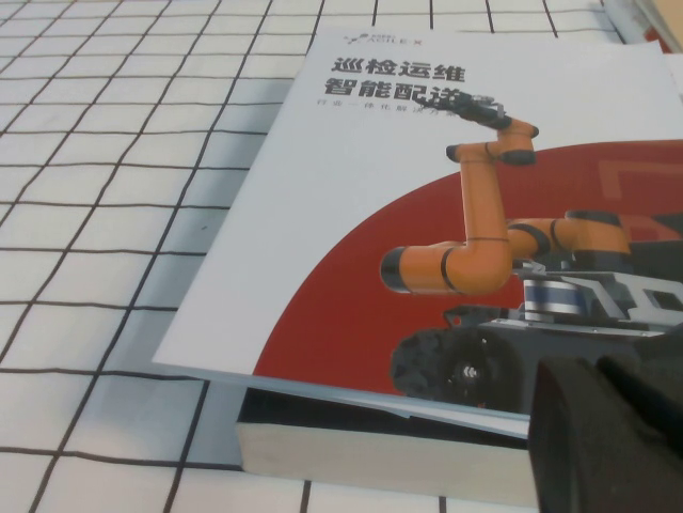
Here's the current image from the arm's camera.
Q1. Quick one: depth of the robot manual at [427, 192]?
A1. Maybe 27.4 cm.

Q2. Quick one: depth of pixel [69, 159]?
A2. Maybe 41.1 cm.

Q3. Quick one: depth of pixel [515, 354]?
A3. Maybe 20.7 cm.

